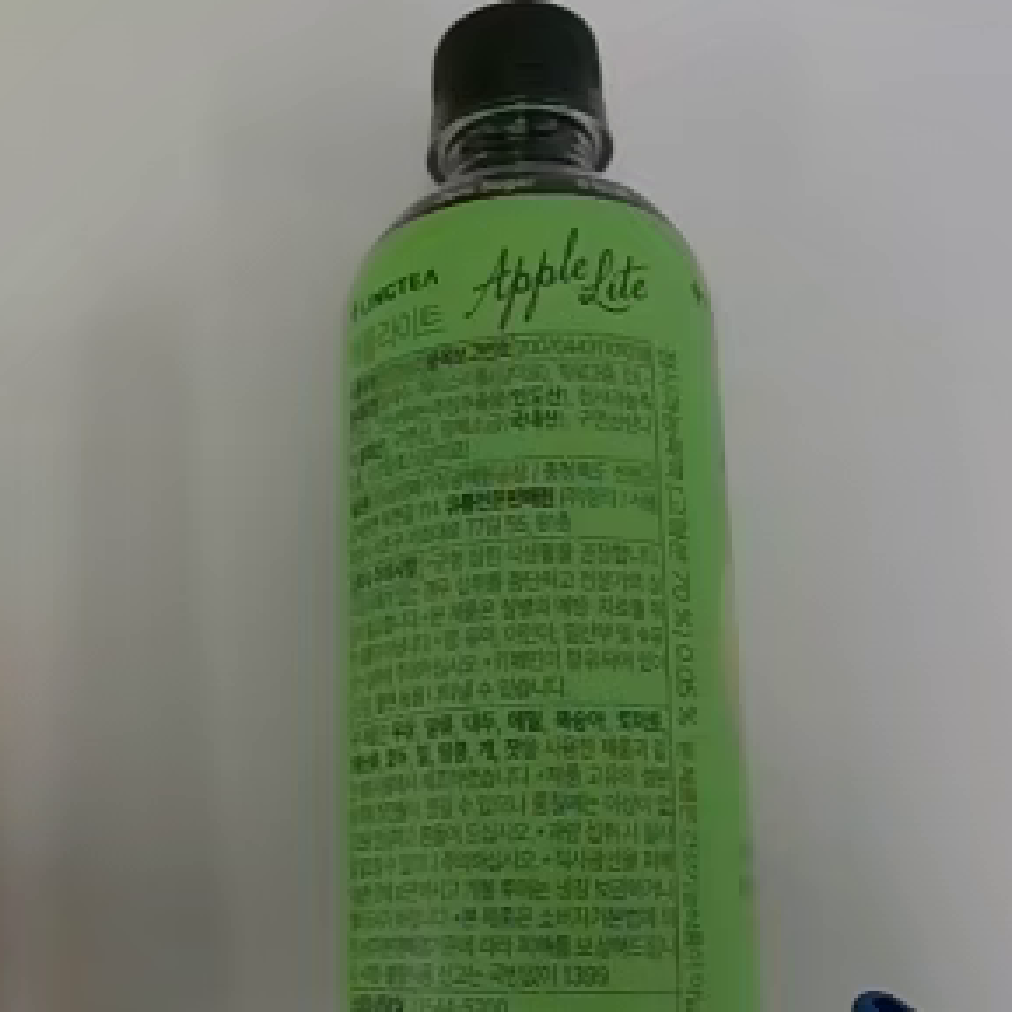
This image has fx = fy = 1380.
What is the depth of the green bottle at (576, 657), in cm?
20.6
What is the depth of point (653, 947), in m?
0.18
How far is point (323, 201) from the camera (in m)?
0.28
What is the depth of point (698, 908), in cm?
18.7
